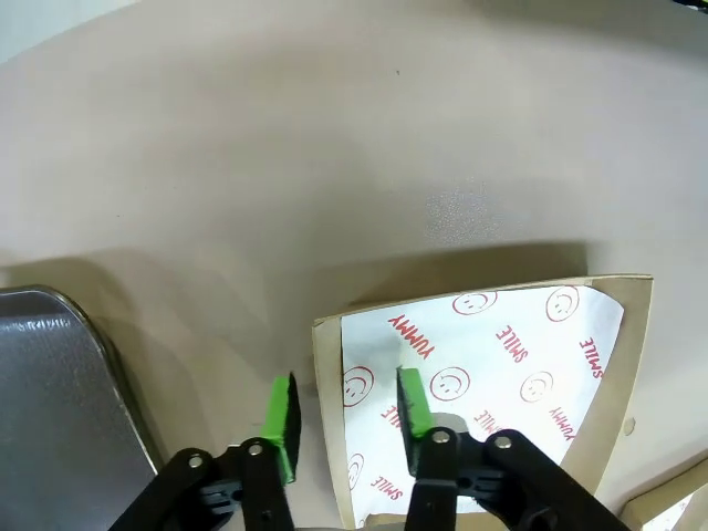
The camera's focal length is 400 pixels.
Please tell me the depth of the surface at (x=542, y=222) as seen from the camera. Report lengths in mm. Format: JSON
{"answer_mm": 149}
Depth reading at the surface at (x=99, y=208)? Report lengths in mm. Format: JSON
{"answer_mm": 138}
Work out how far the surface at (x=341, y=143) is from the camera's viewpoint. Report lengths in mm. Format: JSON
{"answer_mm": 137}
What depth does the camera see the surface at (x=335, y=422) at? Report lengths in mm. Format: JSON
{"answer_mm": 155}
Check which of the surface at (x=415, y=254) and the surface at (x=216, y=464) is farther from the camera. Format: JSON
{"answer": "surface at (x=415, y=254)"}
Need depth of the surface at (x=218, y=301) from the camera. Report lengths in mm. Format: JSON
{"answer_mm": 151}
how far between the surface at (x=542, y=222) and the surface at (x=341, y=143)
Report lengths in mm. Format: JSON
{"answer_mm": 85}
